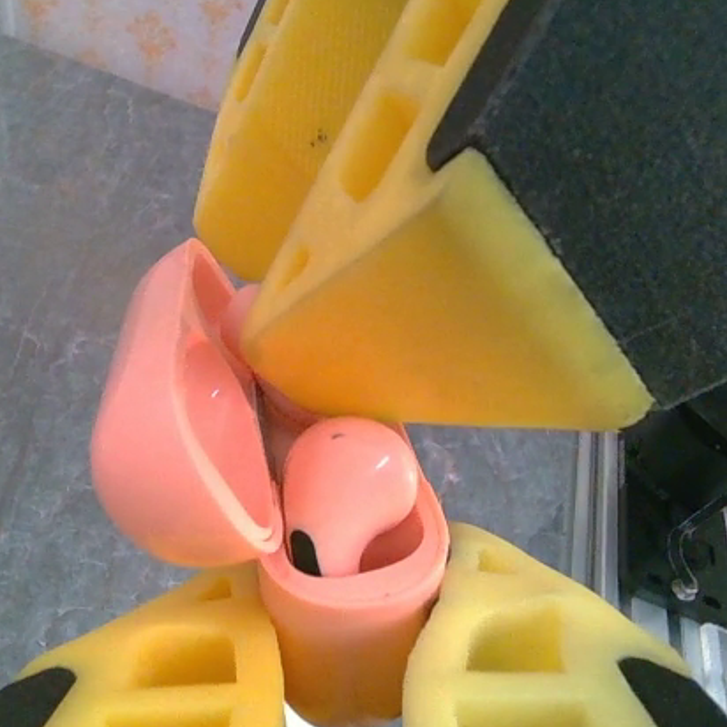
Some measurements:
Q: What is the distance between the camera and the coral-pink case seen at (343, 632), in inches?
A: 3 inches
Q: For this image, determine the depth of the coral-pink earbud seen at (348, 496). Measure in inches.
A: 3 inches
